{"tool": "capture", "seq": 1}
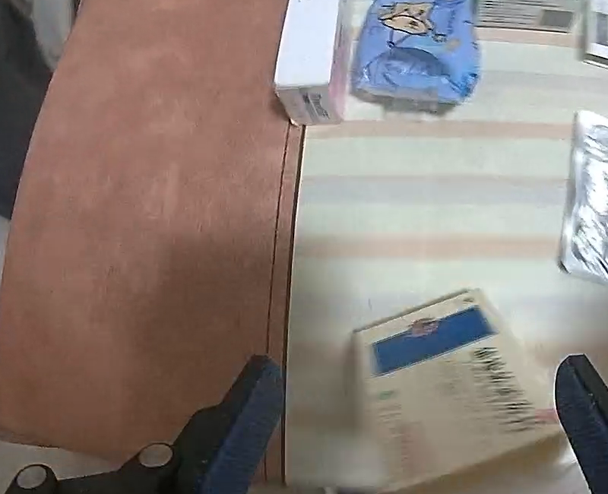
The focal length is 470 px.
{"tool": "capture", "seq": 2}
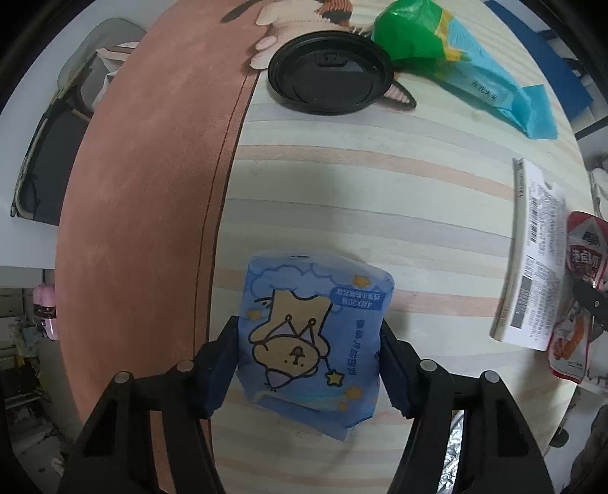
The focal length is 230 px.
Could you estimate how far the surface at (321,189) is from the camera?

About 15.0 cm.

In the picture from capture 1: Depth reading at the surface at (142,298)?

About 30.6 cm.

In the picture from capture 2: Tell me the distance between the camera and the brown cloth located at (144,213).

About 16.3 cm.

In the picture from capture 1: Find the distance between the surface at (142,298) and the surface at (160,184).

About 7.9 cm.

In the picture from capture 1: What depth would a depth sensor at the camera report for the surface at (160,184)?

About 32.2 cm.

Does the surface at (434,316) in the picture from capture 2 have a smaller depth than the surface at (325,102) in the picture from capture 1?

Yes.

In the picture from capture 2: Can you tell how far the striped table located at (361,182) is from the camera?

About 14.8 cm.

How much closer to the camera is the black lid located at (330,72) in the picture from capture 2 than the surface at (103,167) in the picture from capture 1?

19.1 cm.

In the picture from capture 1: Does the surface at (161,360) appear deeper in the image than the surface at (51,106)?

No.

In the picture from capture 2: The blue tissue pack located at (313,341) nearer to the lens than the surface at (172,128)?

Yes.

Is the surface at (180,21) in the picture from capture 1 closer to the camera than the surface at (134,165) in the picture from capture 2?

No.

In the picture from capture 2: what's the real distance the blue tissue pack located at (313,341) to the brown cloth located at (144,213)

About 17.4 cm.

